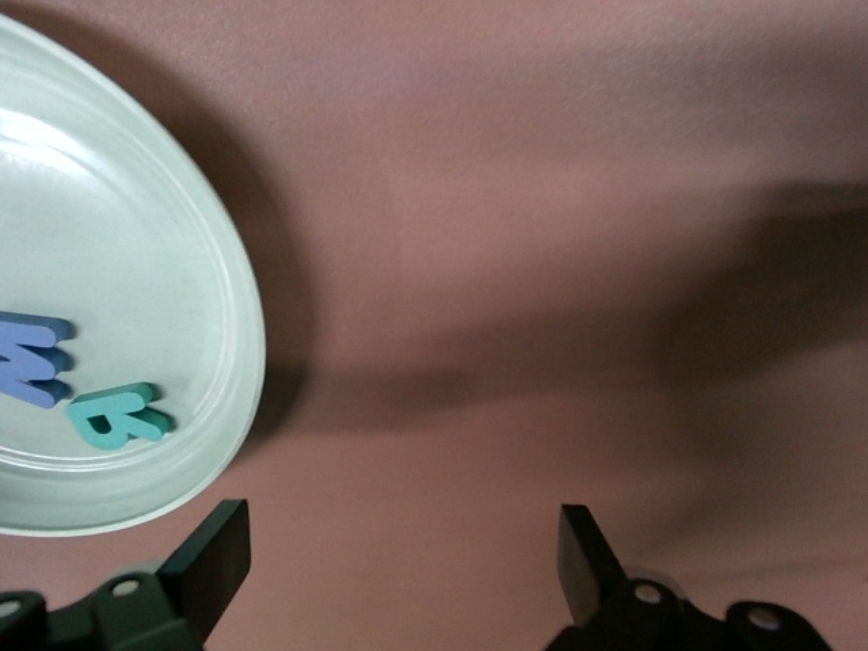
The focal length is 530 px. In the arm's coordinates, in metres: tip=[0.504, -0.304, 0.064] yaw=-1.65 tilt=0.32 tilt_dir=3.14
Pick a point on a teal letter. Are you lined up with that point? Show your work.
Teal letter: pixel (120, 415)
Spot straight below the gripper: (410, 408)
Gap right in the picture ~ -0.118 m
Gap up in the picture ~ 0.008 m
Picture right, in the arm's axes = (cos(yaw), sin(yaw)) = (cos(-1.65), sin(-1.65)) = (-0.079, -0.997)
Picture up, in the arm's axes = (-sin(yaw), cos(yaw)) = (0.997, -0.079)
Move = gap right * picture right + gap up * picture up = -0.118 * (-0.079, -0.997) + 0.008 * (0.997, -0.079) = (0.017, 0.117) m
Target = tip + move = (0.504, -0.304) + (0.017, 0.117) = (0.521, -0.187) m
Distance to move = sqrt(0.017**2 + 0.117**2) = 0.118 m
Lined up (within 0.02 m)? 0.118 >= 0.02, so no
